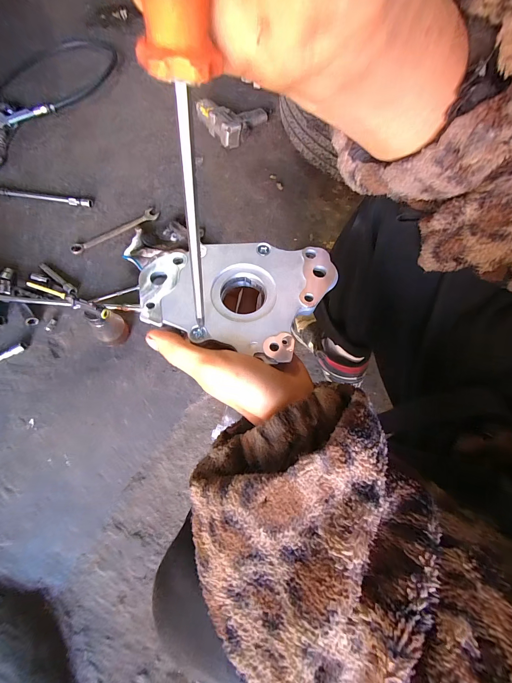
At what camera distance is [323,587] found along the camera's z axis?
149 mm

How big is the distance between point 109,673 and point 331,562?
2.409ft

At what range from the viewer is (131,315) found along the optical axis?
27.96 inches

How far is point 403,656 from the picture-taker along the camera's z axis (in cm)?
14.1

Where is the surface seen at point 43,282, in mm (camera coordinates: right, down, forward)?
(-533, -146, 708)

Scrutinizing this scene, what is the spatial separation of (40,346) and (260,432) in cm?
70.0

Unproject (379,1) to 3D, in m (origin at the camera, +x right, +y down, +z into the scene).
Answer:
(0.037, -0.101, 0.084)

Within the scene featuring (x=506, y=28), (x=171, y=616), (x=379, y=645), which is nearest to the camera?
(x=506, y=28)

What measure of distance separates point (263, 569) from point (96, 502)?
24.00 inches

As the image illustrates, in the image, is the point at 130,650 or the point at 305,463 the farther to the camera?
the point at 130,650

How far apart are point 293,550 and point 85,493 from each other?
62.7 cm

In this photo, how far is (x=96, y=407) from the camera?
0.637 metres

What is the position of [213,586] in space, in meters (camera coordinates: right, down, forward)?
(-0.025, 0.146, 0.169)

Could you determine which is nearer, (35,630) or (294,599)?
(294,599)

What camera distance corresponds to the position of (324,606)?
147 millimetres

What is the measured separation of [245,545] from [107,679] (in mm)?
719

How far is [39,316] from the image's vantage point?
2.235 feet

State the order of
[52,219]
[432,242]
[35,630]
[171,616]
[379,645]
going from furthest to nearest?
[52,219], [35,630], [432,242], [171,616], [379,645]

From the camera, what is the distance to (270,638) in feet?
0.525

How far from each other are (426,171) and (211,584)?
0.912ft

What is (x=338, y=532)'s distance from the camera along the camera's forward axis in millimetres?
155

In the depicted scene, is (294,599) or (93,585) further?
(93,585)

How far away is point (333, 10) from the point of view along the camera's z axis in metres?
0.083
